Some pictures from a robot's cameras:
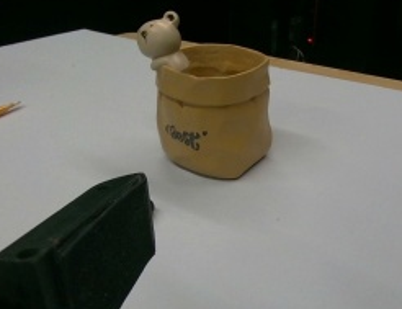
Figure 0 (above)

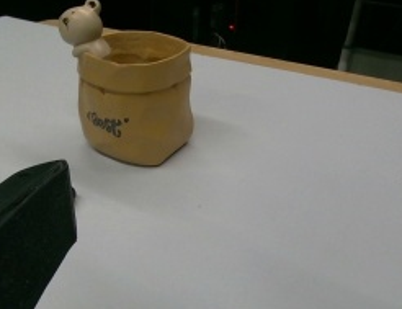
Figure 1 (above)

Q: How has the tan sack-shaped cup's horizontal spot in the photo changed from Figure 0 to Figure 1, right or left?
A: Left
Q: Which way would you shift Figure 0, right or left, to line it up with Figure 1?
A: Left
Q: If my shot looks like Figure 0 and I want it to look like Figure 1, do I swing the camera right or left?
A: Right
